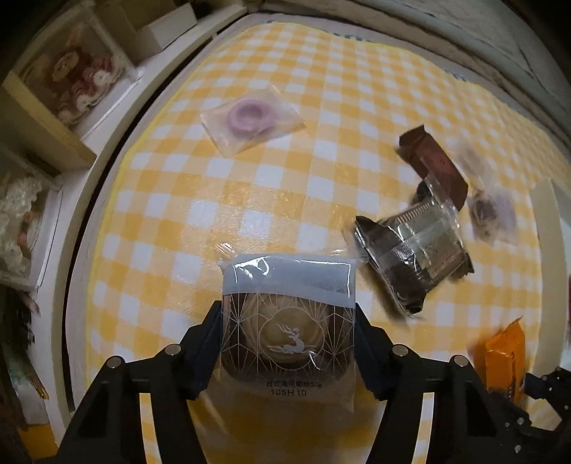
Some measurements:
Operator: In this picture, how far from the camera is the spot at (361, 414)? I need it in inches.
Robot: approx. 4.4 in
Operator: which is deeper the spot at (227, 359) or the spot at (452, 156)
Robot: the spot at (452, 156)
Operator: Give me the range from the camera to the spot at (356, 74). I need it in inches.
Robot: approx. 7.8 in
Operator: How far does the camera sit from the spot at (276, 324)? I need it in inches.
Robot: approx. 3.7 in
Operator: Estimate the depth separation of the spot at (298, 53) relative to the spot at (394, 333). I need it in inches.
Robot: approx. 3.1 in
